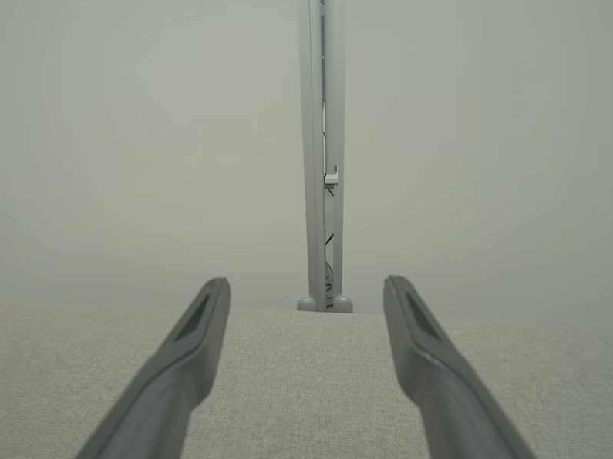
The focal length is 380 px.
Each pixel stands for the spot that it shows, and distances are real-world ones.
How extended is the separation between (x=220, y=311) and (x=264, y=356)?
0.295m

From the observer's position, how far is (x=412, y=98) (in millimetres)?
625

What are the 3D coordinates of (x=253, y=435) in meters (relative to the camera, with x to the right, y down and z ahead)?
(-0.038, 0.148, 0.274)

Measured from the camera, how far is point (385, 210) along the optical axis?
27.40 inches

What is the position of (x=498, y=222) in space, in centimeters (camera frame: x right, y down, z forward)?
(33.9, -1.2, 67.6)

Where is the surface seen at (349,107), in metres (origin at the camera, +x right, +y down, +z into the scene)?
(0.073, -0.206, 0.643)

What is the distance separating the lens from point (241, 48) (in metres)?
0.624

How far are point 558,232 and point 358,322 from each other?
45.0 cm

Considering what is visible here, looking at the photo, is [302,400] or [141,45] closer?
[302,400]

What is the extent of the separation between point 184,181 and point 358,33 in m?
0.399

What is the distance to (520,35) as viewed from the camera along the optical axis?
572 mm

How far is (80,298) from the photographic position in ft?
2.727

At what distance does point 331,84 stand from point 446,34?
0.628 feet

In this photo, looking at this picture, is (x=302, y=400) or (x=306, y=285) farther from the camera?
(x=306, y=285)

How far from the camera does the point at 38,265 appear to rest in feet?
2.680

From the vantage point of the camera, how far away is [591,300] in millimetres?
703

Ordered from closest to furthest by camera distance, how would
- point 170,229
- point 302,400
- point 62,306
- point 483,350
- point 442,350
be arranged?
point 442,350, point 302,400, point 483,350, point 62,306, point 170,229

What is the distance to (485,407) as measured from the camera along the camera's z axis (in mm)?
69

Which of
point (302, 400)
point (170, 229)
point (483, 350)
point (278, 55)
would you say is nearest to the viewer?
point (302, 400)

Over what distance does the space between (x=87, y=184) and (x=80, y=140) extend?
0.086m

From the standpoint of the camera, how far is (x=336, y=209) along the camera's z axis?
70.6cm

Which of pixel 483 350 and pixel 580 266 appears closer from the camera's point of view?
pixel 483 350

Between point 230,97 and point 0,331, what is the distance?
46.8 cm
